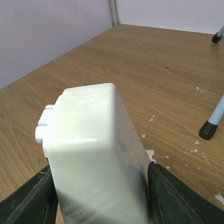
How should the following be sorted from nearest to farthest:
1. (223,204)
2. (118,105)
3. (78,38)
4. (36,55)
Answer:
(118,105) < (223,204) < (36,55) < (78,38)

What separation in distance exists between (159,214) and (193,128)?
0.247 meters

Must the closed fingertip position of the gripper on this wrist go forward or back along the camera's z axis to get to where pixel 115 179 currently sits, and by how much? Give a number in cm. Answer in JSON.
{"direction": "back", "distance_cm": 2.3}

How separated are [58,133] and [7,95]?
506 millimetres

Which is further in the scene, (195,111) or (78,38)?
(78,38)

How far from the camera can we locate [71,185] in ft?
0.243

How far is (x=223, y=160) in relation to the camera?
0.255 m

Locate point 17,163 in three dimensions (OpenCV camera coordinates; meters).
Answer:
(-0.165, 0.091, 0.309)

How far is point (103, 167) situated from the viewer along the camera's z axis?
7.0 cm

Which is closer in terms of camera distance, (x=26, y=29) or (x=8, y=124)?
(x=8, y=124)

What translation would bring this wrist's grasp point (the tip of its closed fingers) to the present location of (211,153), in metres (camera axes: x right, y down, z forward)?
(0.146, 0.026, 0.170)

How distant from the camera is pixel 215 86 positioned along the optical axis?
0.369 meters

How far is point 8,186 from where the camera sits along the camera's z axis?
27.8 cm

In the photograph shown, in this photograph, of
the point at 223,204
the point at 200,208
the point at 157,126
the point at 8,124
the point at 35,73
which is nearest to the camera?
the point at 200,208

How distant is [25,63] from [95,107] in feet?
2.033

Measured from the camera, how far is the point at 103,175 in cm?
7.1

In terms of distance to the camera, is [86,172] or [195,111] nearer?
[86,172]

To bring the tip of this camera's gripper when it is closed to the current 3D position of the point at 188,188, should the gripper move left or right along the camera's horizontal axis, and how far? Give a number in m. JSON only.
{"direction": "right", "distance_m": 0.032}

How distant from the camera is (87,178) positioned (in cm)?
7.2

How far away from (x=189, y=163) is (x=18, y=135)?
12.48 inches

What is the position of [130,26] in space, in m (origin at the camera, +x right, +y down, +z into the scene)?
(0.073, -0.333, 0.713)

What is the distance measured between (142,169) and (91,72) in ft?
1.421

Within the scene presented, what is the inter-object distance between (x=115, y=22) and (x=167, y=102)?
0.577m

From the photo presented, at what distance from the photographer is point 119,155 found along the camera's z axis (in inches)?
2.75

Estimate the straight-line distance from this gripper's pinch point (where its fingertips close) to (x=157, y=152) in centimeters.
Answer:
20.1

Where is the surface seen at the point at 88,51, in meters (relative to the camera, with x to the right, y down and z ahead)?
(-0.077, -0.200, 0.606)

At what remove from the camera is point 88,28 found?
728mm
